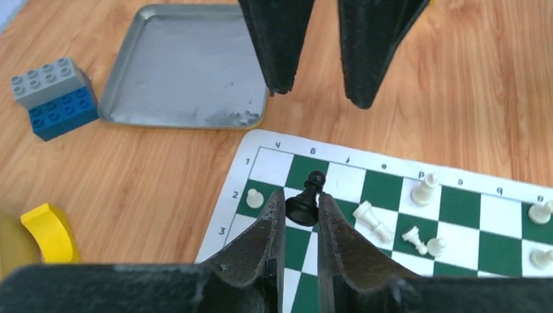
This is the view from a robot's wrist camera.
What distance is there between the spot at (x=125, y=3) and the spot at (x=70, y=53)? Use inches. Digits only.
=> 4.0
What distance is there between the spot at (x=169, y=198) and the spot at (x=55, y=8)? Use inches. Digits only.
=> 13.7
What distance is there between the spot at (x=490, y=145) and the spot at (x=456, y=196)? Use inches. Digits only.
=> 2.9
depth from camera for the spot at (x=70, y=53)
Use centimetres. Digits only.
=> 46.0
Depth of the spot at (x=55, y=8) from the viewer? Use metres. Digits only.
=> 0.506
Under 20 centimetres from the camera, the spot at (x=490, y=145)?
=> Nope.
